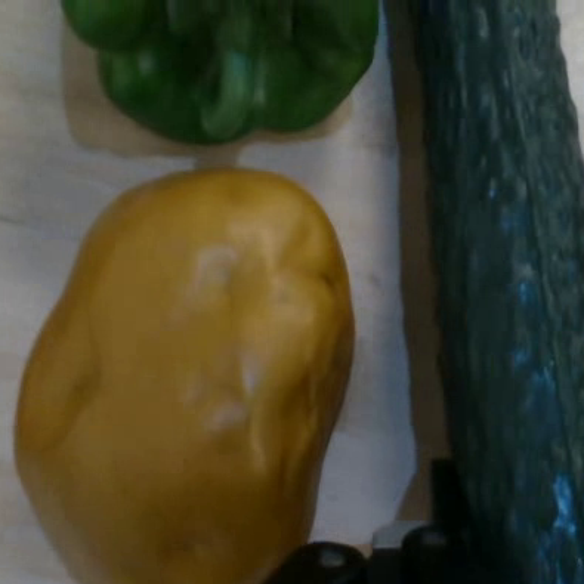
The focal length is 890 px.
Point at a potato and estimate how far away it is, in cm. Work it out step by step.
Position in the image: (188, 391)
Opposite edges: (30, 356), (332, 432)
Span in pixels = √((332 − 30)² + (432 − 356)²) = 311 px
Physical span ≈ 5.9 cm
Depth = focal length × physical span ÷ span in pixels = 890 × 5.9 ÷ 311 = 16.9 cm
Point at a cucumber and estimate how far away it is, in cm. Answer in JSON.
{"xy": [528, 296], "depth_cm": 15.4}
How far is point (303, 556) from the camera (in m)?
0.134
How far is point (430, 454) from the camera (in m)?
0.209
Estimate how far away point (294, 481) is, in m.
0.166
